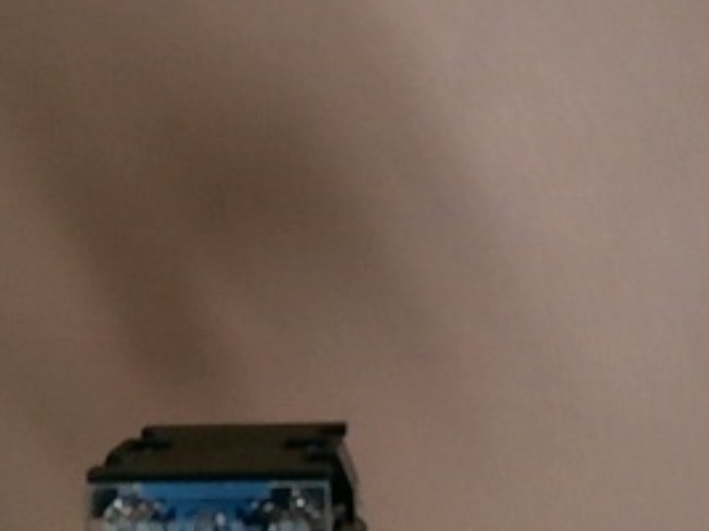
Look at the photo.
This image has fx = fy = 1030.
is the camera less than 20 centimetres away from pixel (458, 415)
No

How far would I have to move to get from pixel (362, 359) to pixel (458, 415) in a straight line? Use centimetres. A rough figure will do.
About 4 centimetres, straight-line.

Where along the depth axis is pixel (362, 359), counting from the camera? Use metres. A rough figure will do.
Estimated at 0.33 metres.

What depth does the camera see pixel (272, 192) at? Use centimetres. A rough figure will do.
I'd say 32 centimetres.

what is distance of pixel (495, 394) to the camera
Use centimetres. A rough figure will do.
Around 33 centimetres.

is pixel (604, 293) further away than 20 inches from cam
No

